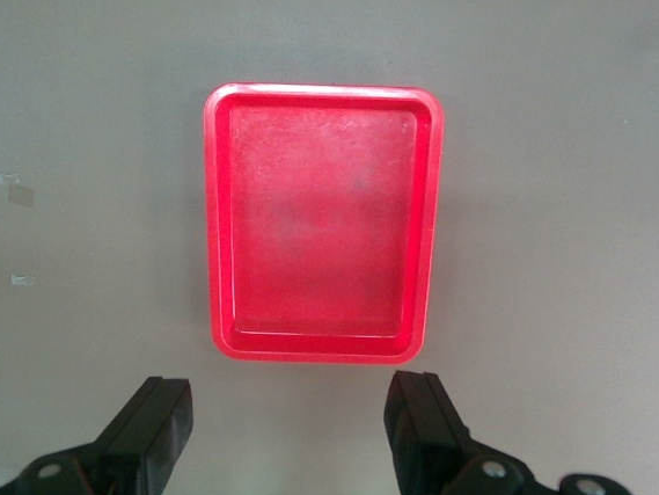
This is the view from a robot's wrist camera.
Estimate the real-world distance between the spot at (370, 403) and the red tray seen at (218, 217). (in m)
=> about 0.323 metres
Need depth of the red tray seen at (218, 217) from the camera. (in m)
=> about 0.523 metres
Estimate the distance between the camera and the spot at (382, 26). (in m)
=> about 0.491 metres
Find the distance between the spot at (370, 403) and the camera. (in m)
=> about 0.614 metres
please estimate depth for the spot at (46, 337)
(in m)
=> about 0.590 metres
